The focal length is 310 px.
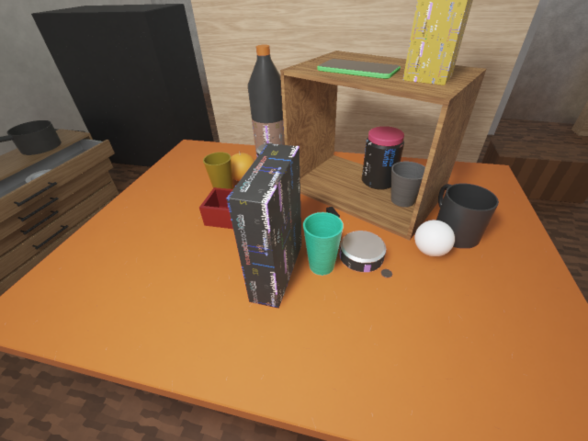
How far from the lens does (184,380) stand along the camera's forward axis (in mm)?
430

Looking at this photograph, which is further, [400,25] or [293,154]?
[400,25]

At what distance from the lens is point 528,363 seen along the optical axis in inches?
17.00

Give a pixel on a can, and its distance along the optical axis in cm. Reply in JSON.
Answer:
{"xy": [362, 251], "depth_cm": 56.3}

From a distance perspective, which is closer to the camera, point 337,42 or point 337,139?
point 337,42

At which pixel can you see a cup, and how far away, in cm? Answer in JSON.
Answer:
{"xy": [322, 246], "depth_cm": 50.8}

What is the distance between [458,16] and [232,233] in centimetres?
54.1

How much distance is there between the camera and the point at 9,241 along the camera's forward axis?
4.246 feet

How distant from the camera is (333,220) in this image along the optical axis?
542 mm

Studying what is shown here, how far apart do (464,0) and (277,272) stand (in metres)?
0.473

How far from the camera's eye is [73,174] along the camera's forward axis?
1374 millimetres

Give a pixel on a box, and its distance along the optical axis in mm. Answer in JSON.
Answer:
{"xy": [268, 222], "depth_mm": 393}

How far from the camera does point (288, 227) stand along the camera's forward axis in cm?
49.4

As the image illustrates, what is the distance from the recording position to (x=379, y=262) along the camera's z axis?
22.01 inches

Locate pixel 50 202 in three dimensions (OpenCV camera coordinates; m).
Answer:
(-1.058, -0.078, 1.325)

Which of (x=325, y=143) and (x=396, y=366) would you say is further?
(x=325, y=143)

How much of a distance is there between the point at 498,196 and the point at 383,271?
39.8 centimetres

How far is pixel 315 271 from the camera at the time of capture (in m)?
0.565

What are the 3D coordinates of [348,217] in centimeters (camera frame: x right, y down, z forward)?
(12.4, -0.7, 69.4)

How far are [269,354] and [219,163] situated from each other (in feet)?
1.575
